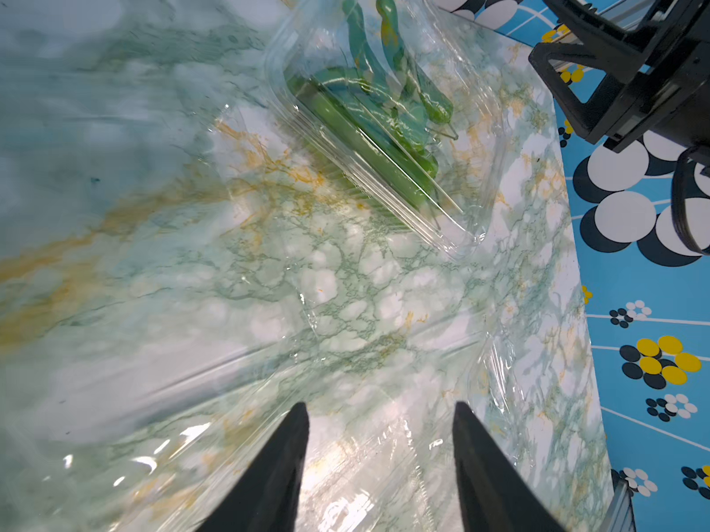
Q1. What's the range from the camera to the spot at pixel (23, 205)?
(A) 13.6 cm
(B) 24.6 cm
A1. (A)

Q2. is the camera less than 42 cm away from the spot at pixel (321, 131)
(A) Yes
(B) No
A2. (A)

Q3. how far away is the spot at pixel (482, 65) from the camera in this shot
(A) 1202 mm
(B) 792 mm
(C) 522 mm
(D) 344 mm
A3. (D)

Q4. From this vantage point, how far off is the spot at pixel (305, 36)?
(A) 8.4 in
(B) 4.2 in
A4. (A)

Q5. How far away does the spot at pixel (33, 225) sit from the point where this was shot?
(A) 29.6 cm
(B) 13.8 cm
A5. (B)

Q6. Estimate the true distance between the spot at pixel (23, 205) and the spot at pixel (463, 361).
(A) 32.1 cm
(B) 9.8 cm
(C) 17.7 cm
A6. (A)

